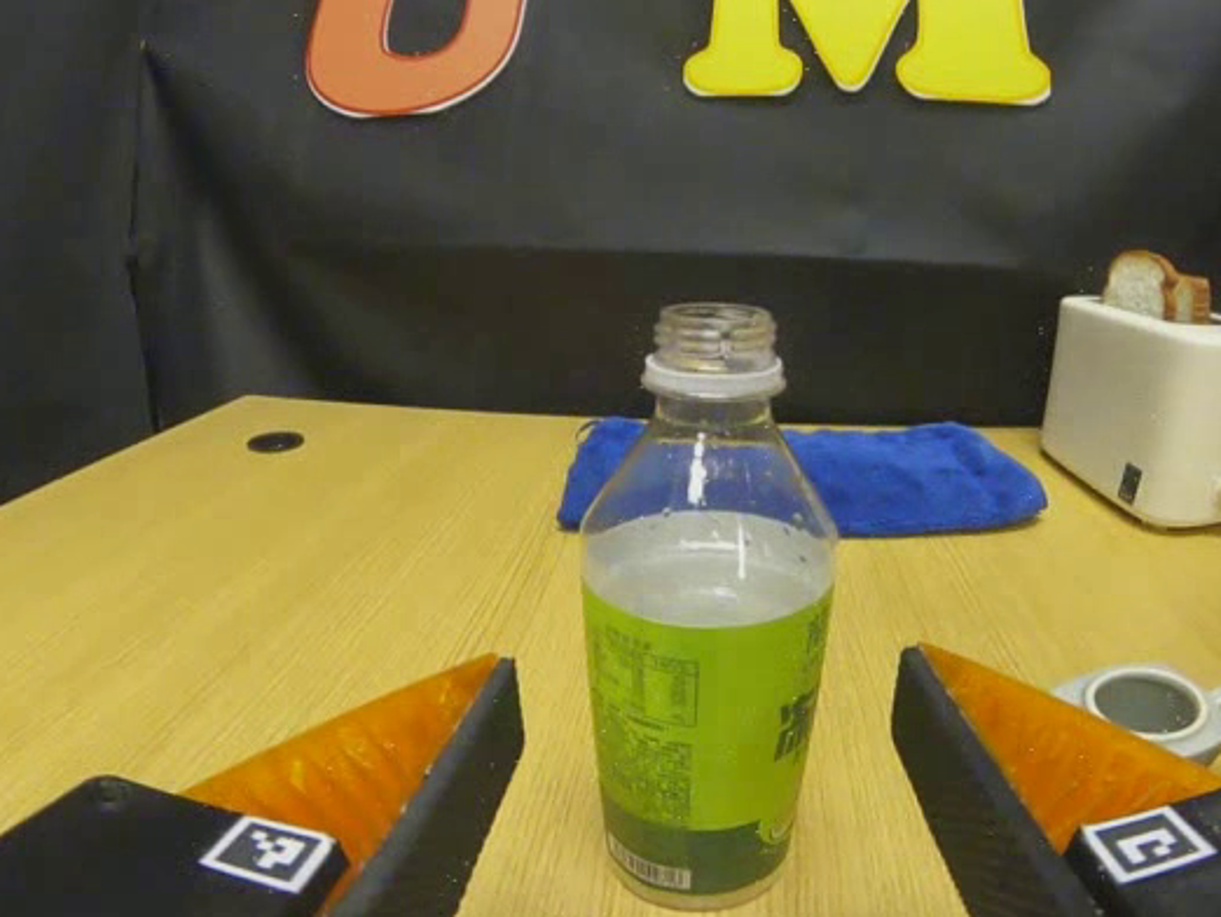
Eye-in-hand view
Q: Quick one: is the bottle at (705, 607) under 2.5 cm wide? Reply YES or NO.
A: NO
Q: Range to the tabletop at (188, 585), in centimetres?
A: ~32.8 cm
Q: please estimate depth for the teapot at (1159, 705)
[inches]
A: ~7.5 in
